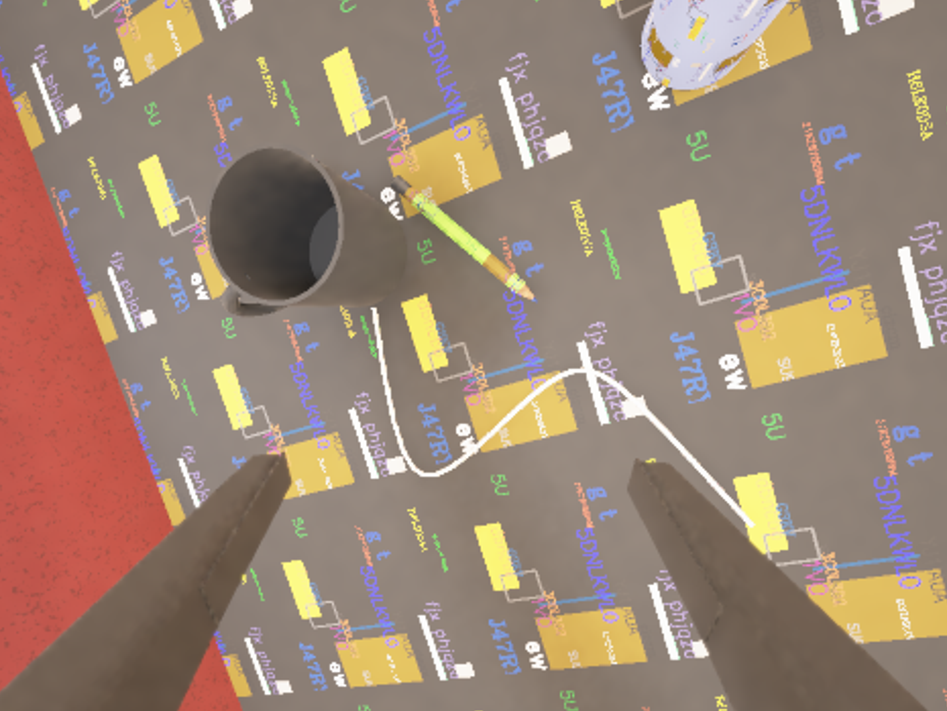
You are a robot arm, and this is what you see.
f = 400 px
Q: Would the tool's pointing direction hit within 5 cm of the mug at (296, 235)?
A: Nope
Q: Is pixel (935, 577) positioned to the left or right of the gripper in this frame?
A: Right
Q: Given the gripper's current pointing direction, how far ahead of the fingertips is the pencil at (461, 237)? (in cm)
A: About 25.9 cm
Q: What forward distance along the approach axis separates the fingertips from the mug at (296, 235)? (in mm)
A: About 270 mm
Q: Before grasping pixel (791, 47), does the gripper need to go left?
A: Nope
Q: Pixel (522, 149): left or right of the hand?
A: Right
